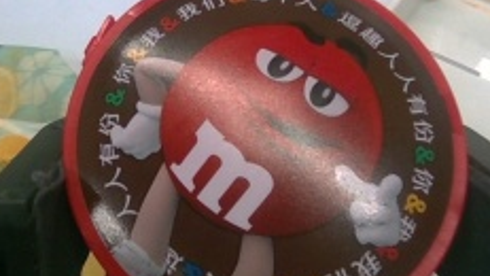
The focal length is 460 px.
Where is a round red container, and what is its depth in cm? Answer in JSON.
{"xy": [261, 158], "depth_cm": 7.4}
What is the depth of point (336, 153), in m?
0.074
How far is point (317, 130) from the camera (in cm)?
7.5
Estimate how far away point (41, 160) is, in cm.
7.8
